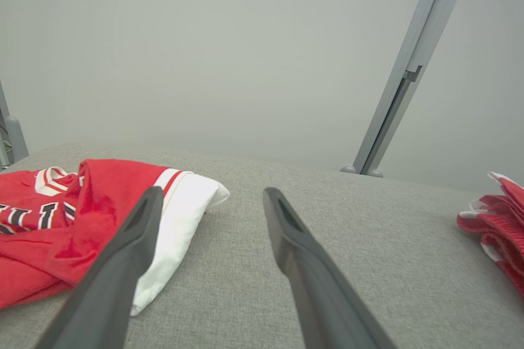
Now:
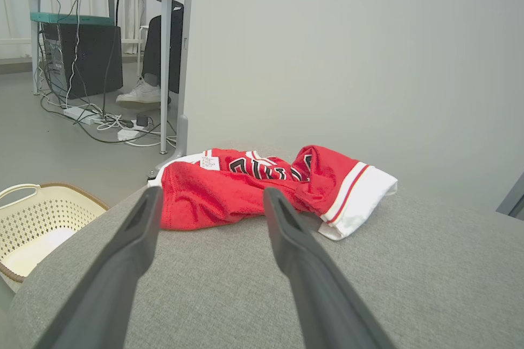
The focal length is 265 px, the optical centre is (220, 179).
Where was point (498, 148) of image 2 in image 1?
[348, 103]
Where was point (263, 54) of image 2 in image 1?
[84, 25]
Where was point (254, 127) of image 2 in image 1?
[103, 118]
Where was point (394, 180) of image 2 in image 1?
[217, 186]
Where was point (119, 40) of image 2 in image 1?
out of view
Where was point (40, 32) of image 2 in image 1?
out of view
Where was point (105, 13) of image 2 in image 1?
out of view
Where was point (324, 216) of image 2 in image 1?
hidden
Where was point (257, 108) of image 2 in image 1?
[99, 95]
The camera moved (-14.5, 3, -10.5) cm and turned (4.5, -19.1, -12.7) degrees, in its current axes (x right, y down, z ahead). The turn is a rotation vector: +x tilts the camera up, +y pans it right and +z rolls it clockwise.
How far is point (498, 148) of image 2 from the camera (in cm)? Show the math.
In image 1: (348, 103)
Lens distortion: too large to triangulate
Depth by eye ≈ 58.5 cm
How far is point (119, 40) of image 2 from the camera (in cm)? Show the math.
In image 1: out of view, so can't triangulate
Depth by eye ≈ 184.5 cm
